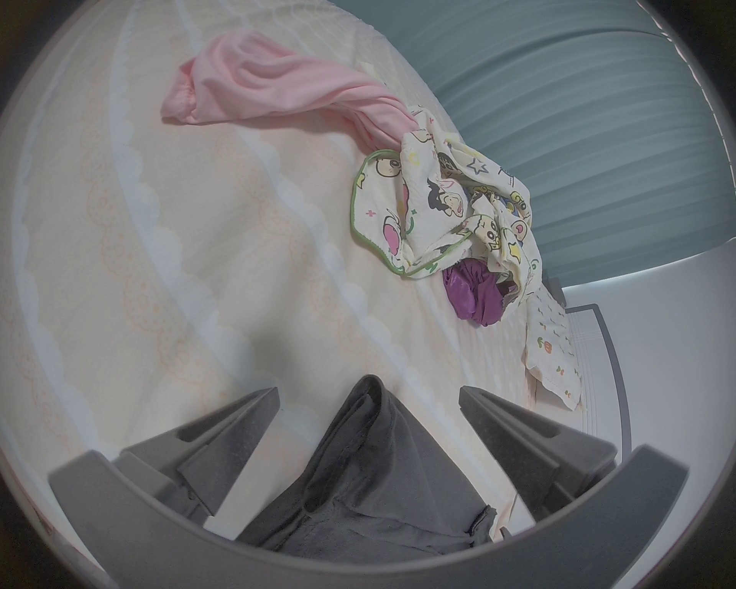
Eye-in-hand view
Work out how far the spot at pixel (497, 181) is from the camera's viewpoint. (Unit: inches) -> approximately 7.2 in
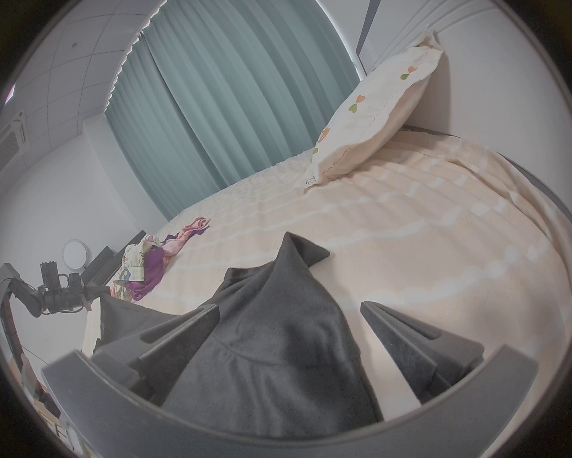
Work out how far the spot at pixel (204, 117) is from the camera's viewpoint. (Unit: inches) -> approximately 47.0 in
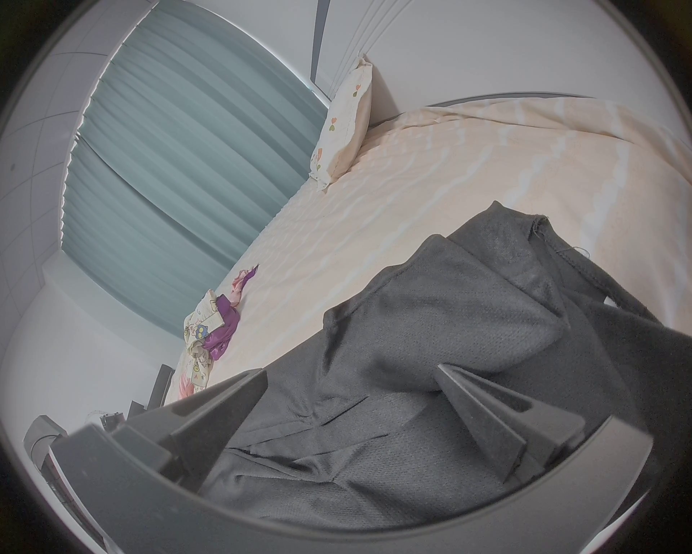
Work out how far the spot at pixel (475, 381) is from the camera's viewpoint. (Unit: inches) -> approximately 2.4 in
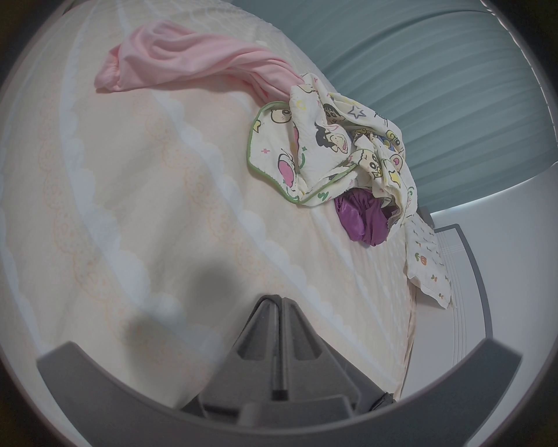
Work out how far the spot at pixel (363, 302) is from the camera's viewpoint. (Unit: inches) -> approximately 7.9 in
